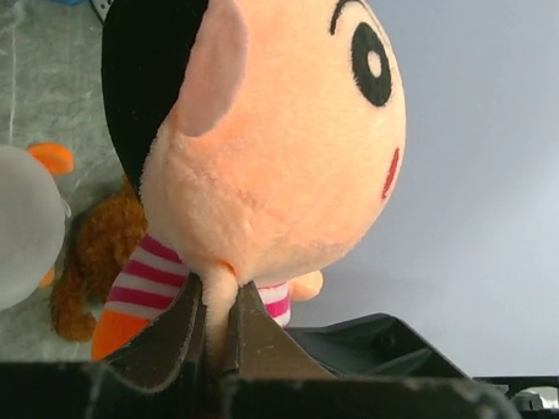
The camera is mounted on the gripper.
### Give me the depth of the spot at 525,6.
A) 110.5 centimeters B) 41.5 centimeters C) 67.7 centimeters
C

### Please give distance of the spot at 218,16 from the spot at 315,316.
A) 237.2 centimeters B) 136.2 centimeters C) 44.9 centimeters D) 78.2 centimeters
D

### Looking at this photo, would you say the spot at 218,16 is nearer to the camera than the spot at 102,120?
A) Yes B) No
A

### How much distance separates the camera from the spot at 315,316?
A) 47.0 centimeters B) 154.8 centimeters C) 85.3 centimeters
C

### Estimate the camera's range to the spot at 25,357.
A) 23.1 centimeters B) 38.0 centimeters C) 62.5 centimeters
B

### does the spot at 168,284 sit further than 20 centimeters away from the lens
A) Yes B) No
B

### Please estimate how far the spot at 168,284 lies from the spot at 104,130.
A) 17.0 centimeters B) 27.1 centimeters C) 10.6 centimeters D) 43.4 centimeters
D

